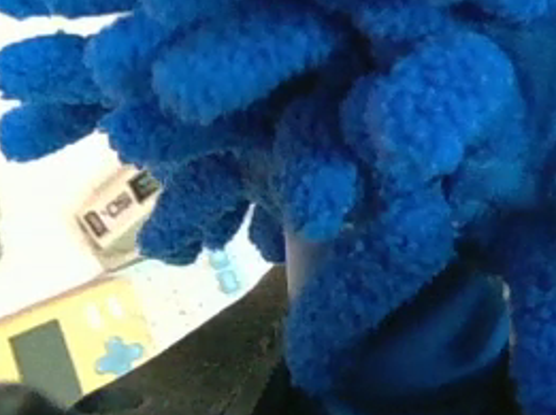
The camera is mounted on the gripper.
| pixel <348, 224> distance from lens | 7.2 centimeters |
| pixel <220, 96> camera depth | 6.8 centimeters |
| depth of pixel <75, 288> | 42.4 centimeters |
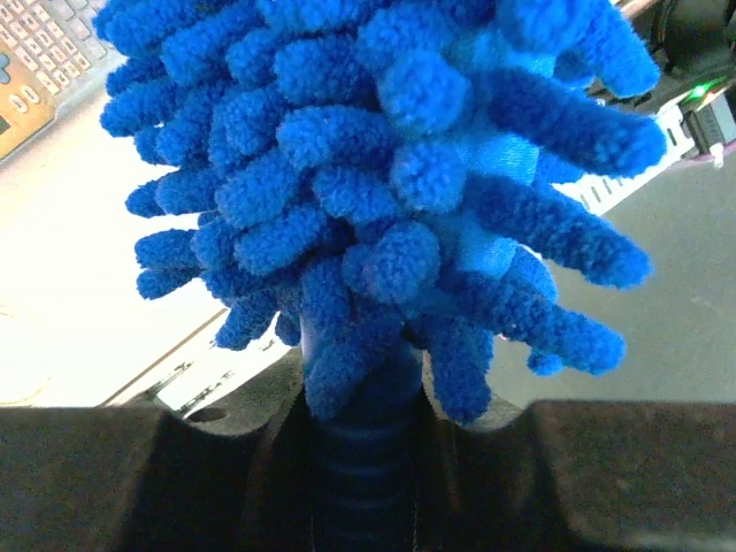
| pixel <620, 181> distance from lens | 37.3 centimeters |
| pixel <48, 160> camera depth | 31.2 centimeters |
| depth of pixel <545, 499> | 3.3 centimeters |
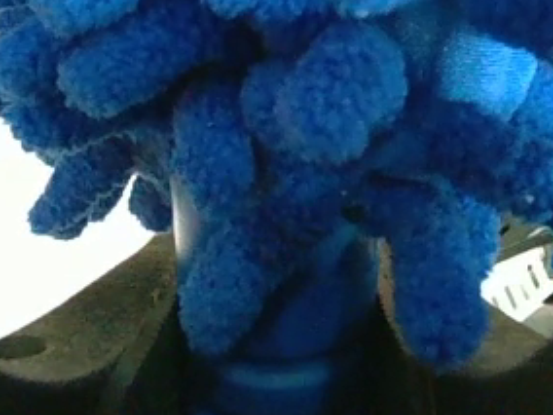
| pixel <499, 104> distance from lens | 6.9 centimeters |
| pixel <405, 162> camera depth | 6.9 centimeters |
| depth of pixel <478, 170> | 6.6 centimeters |
